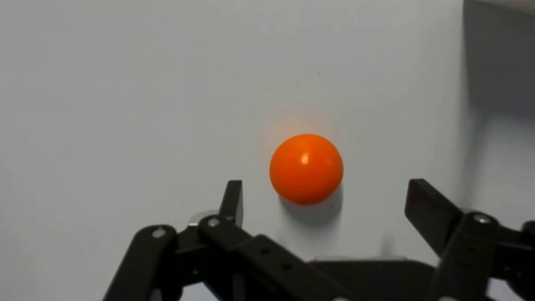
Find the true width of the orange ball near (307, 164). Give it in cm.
I'd say 4.9 cm.

